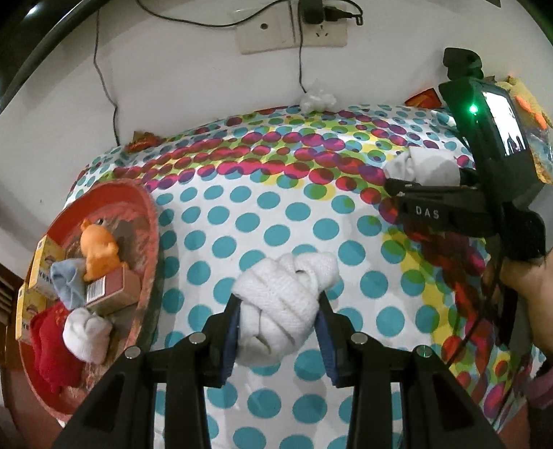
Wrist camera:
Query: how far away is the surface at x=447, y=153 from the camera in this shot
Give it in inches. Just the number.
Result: 6.5
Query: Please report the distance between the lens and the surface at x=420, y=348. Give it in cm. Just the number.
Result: 5.8
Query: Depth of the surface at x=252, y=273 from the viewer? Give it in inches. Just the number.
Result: 4.1
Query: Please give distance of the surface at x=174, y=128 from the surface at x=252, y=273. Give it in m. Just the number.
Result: 0.379
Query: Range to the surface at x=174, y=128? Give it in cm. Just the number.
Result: 36.4
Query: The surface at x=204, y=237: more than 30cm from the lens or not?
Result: no
